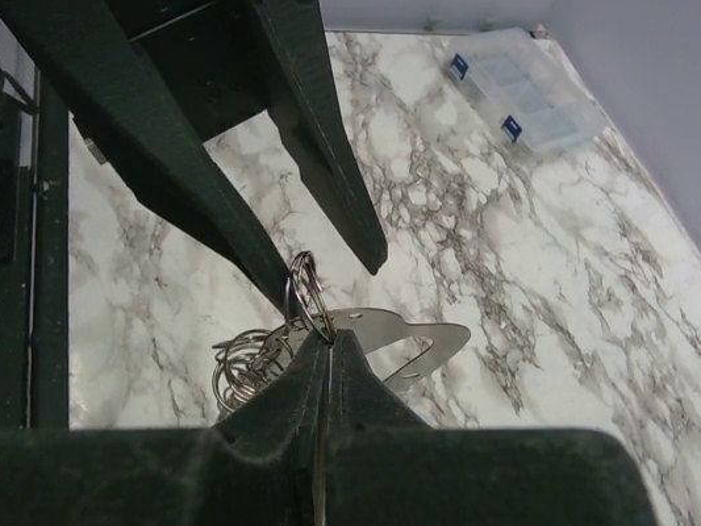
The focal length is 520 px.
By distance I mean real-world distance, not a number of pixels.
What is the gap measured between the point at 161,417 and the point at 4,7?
0.358 m

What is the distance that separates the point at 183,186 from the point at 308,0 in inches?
2.34

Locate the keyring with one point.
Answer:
[303,292]

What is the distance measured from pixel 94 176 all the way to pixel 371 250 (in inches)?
17.72

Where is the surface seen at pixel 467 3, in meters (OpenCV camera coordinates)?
(0.183, -0.405, 0.807)

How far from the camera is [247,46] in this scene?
161mm

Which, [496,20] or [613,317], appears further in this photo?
[496,20]

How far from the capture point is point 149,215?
50.4 cm

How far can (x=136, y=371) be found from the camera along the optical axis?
424 millimetres

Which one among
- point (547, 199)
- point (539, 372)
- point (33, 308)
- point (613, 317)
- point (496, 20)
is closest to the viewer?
point (33, 308)

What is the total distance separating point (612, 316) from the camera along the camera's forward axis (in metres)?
0.555

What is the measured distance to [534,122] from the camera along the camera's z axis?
2.098 ft

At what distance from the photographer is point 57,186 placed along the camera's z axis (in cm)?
50.6

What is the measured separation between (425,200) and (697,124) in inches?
14.44

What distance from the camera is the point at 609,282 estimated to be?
22.87 inches

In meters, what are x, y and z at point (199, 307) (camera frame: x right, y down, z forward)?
(-0.136, 0.040, 0.465)

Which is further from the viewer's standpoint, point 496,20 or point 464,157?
point 496,20

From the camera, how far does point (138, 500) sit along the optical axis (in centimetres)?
3.0
